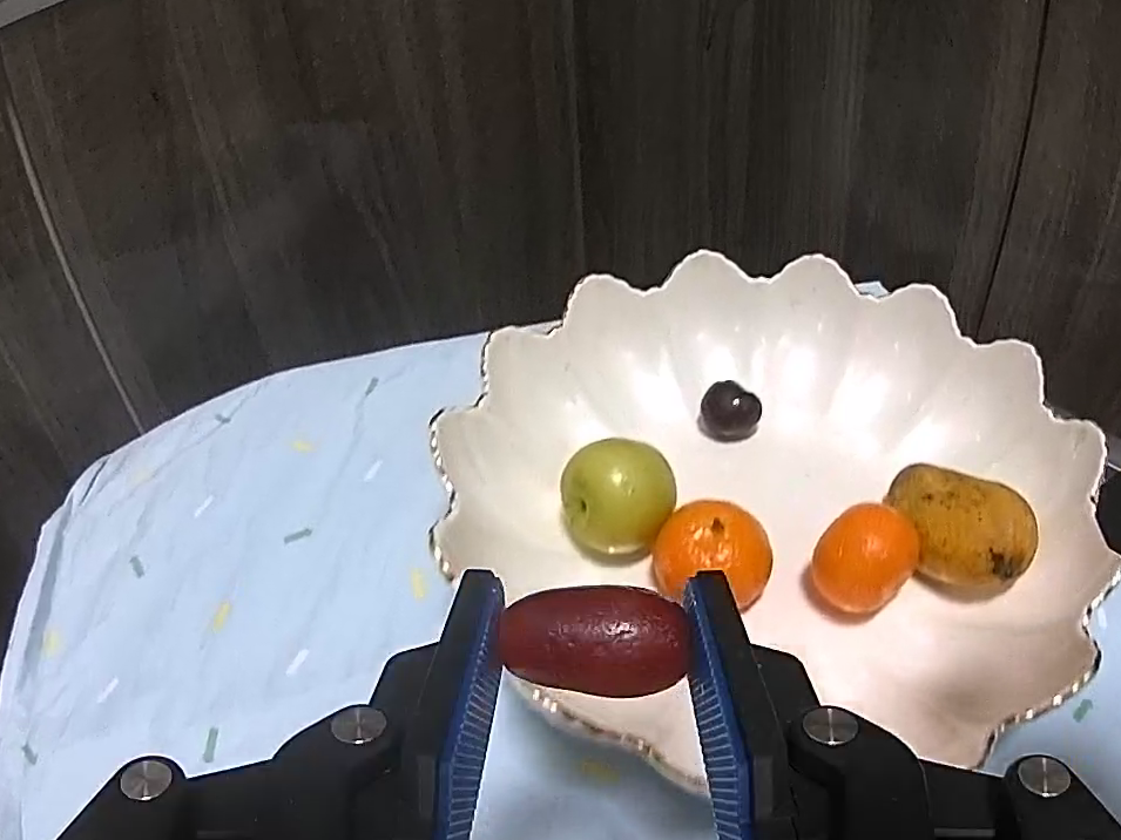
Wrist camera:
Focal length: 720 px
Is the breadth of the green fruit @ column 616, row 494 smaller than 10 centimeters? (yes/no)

Yes.

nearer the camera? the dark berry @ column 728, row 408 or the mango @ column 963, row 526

The mango.

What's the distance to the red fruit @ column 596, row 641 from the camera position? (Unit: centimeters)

Approx. 10.8 centimeters.

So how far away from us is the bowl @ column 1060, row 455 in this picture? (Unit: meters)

Approx. 0.275 meters.

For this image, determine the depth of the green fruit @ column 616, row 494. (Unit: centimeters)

Approx. 28.5 centimeters.

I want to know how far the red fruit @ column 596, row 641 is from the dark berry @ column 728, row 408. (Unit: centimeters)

Approx. 25.3 centimeters.

